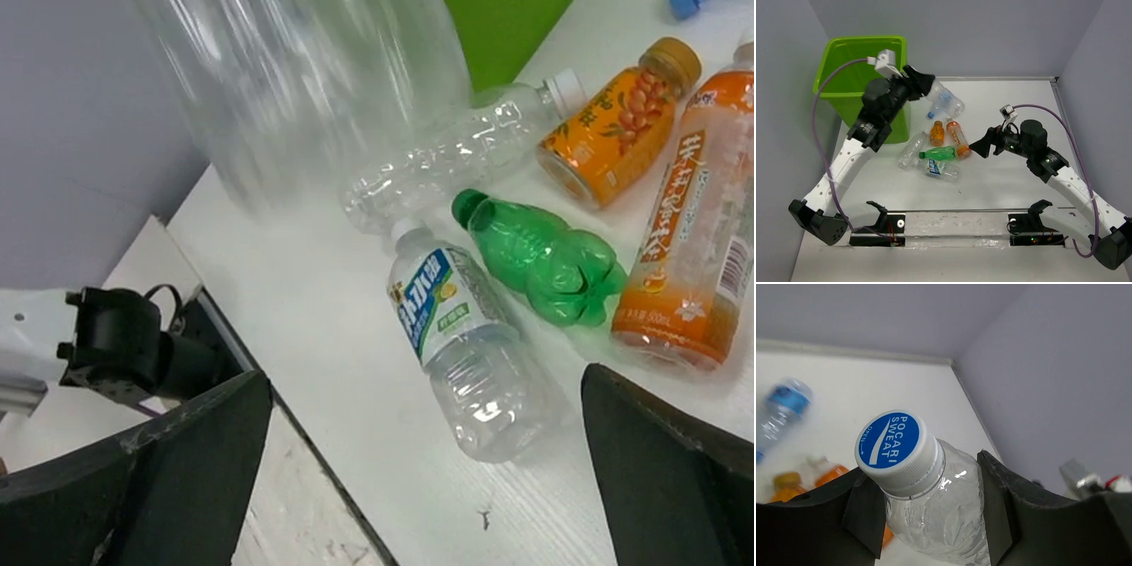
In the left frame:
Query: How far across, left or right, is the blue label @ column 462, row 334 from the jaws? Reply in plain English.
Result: With respect to the gripper tips, the lateral displacement of the blue label @ column 462, row 334 is 1.7 cm to the right.
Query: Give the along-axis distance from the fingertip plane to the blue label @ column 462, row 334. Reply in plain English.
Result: Looking down the gripper's axis, the fingertips are behind the blue label @ column 462, row 334 by 13.6 cm.
